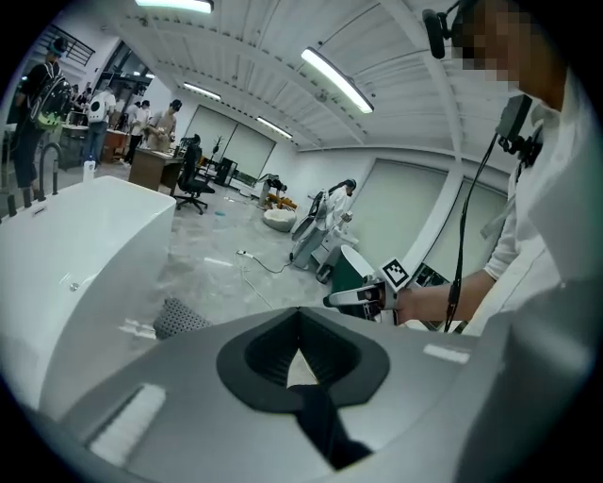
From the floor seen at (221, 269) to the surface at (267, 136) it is 5.57m.
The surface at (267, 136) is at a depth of 4.79m.
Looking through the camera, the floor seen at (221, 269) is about 1.35m away.
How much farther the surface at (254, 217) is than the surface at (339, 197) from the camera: 1.69m.
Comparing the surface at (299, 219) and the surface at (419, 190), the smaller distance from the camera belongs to the surface at (419, 190).
